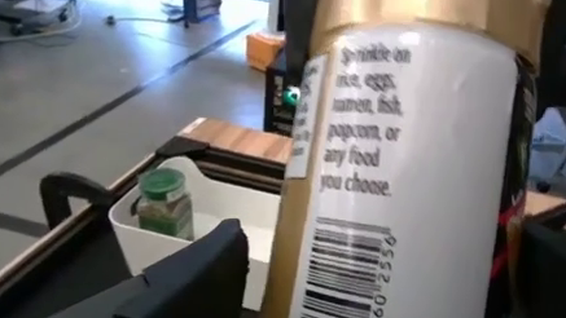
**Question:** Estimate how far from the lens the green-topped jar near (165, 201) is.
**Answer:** 436 mm or so.

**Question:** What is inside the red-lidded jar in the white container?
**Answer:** The jar's lid is green, not red.

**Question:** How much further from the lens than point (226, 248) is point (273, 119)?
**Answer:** It's 2283 mm farther away.

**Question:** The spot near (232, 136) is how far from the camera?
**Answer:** It's roughly 750 mm from the lens.

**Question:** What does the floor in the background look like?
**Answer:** It is a smooth grey floor with a dark line running across it.

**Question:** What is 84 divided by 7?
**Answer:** It is 12.

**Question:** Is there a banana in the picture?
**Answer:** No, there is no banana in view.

